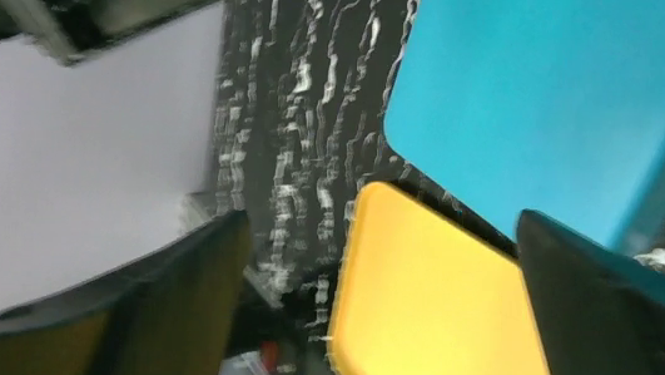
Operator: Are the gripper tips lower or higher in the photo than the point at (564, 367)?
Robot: In the photo, the gripper tips appear higher than the point at (564, 367).
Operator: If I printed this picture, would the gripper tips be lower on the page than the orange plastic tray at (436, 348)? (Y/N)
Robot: N.
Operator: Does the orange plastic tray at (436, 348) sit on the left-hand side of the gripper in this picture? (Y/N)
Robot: N
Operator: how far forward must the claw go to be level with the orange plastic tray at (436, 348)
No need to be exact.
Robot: The orange plastic tray at (436, 348) is 0.06m ahead.
